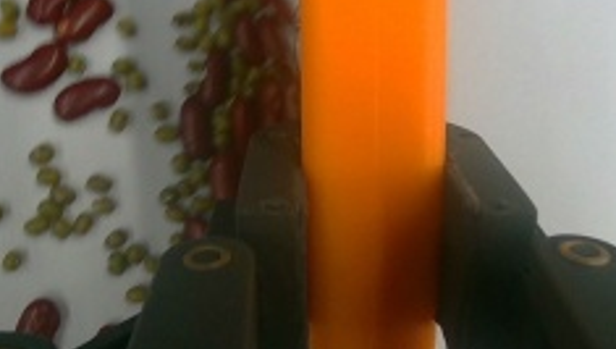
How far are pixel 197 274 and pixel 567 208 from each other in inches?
6.35

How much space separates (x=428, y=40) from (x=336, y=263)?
31 millimetres

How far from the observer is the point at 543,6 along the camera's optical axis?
185 mm

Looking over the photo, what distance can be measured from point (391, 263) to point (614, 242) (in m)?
0.16

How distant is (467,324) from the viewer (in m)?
0.07

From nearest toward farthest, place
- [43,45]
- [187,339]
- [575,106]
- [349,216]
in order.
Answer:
[187,339] → [349,216] → [43,45] → [575,106]

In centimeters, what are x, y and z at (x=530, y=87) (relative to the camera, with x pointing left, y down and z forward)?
(-7.3, -2.8, 18.4)

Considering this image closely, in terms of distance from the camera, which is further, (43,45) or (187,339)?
(43,45)

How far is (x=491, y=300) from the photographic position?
0.231 feet

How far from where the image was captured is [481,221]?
67 mm

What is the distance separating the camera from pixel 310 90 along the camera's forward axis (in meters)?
0.07

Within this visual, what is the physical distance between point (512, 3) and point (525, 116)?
0.04 metres

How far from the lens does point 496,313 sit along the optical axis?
7.1 centimetres

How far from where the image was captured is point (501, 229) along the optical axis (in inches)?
2.65

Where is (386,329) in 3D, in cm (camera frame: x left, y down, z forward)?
(-1.1, 2.1, 7.7)

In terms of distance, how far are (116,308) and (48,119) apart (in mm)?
48

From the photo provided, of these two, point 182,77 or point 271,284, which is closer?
point 271,284

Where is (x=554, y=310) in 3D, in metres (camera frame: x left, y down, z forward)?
(-0.027, 0.015, 0.061)

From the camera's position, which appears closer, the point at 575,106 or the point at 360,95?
the point at 360,95

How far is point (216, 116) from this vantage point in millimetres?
147

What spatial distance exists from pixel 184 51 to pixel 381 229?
8.9cm

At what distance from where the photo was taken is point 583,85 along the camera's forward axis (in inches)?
7.53

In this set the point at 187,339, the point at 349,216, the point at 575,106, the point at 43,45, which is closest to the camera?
the point at 187,339
